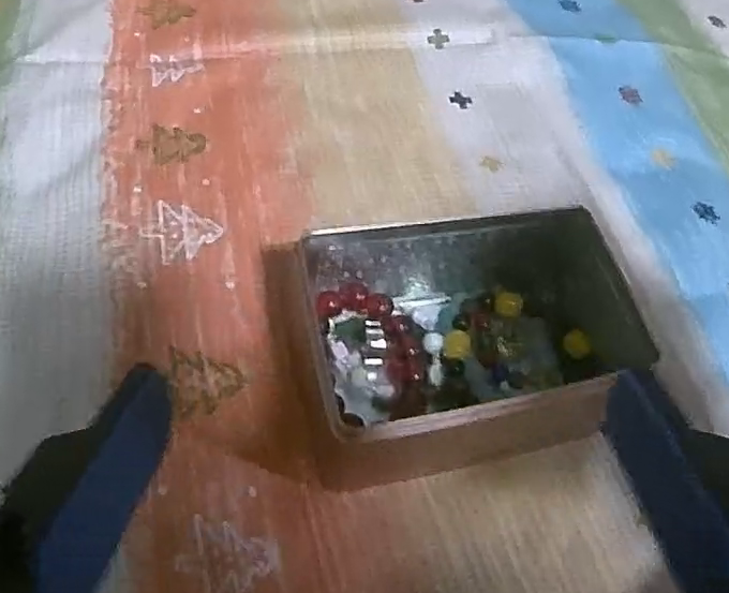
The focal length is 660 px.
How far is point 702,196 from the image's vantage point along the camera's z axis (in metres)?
0.407

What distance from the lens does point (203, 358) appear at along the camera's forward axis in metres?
0.293

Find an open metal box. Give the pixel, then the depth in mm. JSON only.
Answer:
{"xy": [604, 263], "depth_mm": 292}

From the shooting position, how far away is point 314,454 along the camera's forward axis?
27.9 centimetres

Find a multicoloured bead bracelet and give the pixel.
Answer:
(507, 338)

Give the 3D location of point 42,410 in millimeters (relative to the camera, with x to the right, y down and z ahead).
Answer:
(-142, 54, 266)

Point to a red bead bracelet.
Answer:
[368,327]

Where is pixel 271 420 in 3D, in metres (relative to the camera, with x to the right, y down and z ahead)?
(-0.041, 0.055, 0.286)

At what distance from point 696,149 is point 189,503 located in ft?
1.342

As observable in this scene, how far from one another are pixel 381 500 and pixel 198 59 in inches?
11.59

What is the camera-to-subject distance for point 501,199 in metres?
0.381

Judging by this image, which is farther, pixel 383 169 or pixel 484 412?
pixel 383 169

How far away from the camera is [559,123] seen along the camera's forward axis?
420 millimetres

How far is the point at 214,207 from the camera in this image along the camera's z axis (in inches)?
13.42

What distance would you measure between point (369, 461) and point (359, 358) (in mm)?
68

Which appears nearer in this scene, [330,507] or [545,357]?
[330,507]

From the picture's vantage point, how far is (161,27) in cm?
41.0

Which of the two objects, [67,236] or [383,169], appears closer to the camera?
[67,236]

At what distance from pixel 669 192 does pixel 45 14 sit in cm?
45.4

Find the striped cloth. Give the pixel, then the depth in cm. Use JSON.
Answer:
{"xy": [271, 54], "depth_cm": 41.5}

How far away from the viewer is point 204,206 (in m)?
0.339
